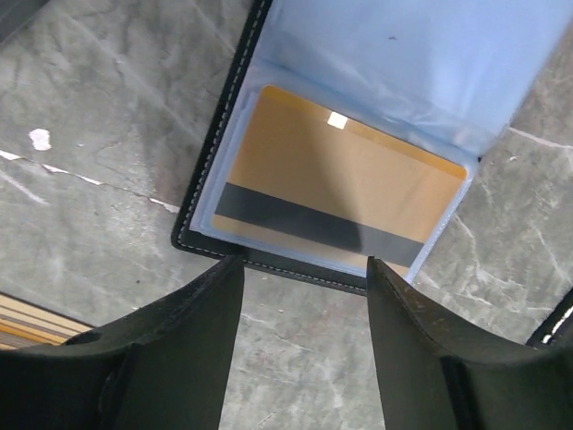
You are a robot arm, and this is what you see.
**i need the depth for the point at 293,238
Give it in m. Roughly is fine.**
That's 0.15 m.

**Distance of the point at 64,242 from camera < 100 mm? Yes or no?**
No.

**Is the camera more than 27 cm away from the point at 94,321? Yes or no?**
No.

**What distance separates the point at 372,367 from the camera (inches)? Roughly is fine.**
Estimated at 8 in.

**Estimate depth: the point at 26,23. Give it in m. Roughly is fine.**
The point at 26,23 sits about 0.12 m away.

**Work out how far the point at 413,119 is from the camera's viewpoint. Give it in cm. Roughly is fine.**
It's 14 cm away.

